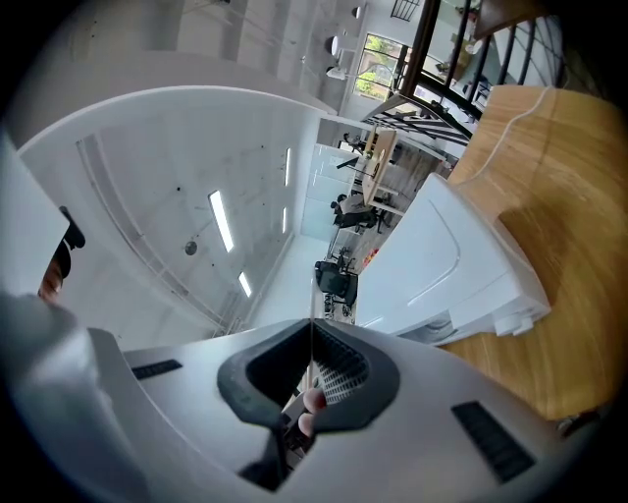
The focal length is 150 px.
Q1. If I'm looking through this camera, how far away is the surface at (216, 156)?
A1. From the viewpoint of this photo, the surface at (216, 156) is 2.31 meters away.

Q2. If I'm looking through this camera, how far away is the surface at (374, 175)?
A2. From the viewpoint of this photo, the surface at (374, 175) is 1.76 meters away.

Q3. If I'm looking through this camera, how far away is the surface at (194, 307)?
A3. From the viewpoint of this photo, the surface at (194, 307) is 2.52 meters away.

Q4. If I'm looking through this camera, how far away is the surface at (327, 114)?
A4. From the viewpoint of this photo, the surface at (327, 114) is 3.56 meters away.

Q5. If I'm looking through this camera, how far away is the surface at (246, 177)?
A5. From the viewpoint of this photo, the surface at (246, 177) is 3.47 meters away.

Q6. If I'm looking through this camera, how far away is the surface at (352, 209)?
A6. From the viewpoint of this photo, the surface at (352, 209) is 2.65 meters away.

